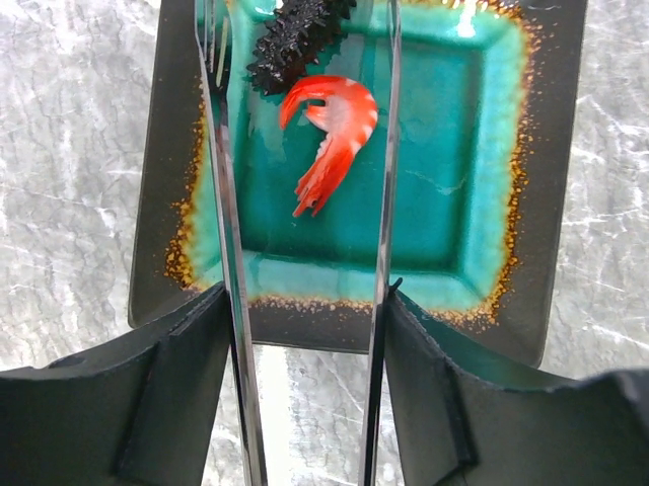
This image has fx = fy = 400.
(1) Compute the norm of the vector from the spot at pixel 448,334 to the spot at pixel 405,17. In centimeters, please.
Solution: Approx. 17.7 cm.
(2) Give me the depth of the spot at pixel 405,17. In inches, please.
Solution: Approx. 8.0 in.
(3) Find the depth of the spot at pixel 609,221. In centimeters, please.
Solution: Approx. 22.1 cm.
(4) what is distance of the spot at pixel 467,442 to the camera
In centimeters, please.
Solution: Approx. 6.0 cm.
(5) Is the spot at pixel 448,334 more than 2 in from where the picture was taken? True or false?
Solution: True.
